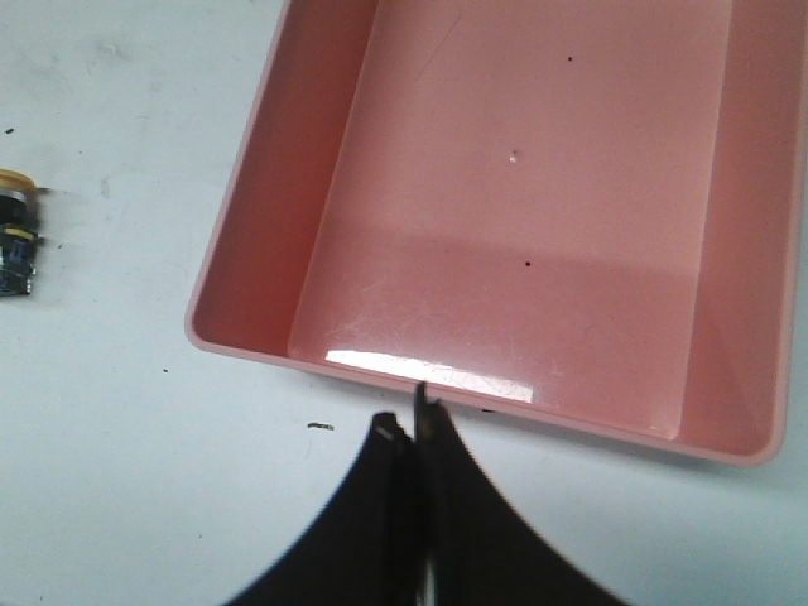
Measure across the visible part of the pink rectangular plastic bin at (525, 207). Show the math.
Physical size ≈ 23.4 cm
Edge pixels: (229, 189), (797, 233)
Apparent size = √((797 − 229)² + (233 − 189)²) = 570 px
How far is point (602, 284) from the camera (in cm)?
34.6
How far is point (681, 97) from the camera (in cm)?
36.9
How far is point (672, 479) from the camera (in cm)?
31.6
